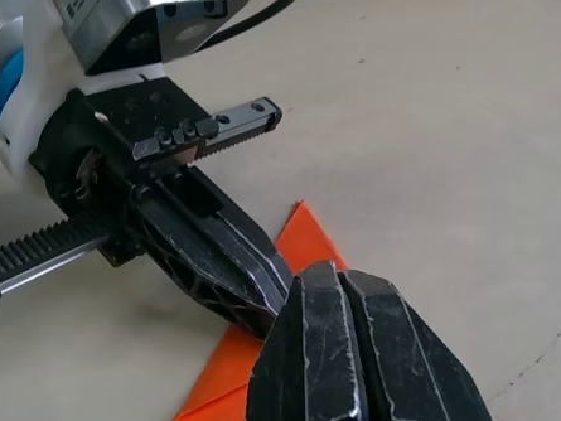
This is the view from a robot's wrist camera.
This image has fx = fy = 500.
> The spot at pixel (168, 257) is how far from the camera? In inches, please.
~6.4 in
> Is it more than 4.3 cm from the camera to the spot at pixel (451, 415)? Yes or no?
Yes
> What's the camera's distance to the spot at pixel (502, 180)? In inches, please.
~8.0 in
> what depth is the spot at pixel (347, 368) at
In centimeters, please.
~6.3 cm
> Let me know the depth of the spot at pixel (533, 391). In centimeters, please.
~13.4 cm
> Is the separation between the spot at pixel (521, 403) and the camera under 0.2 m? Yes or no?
Yes
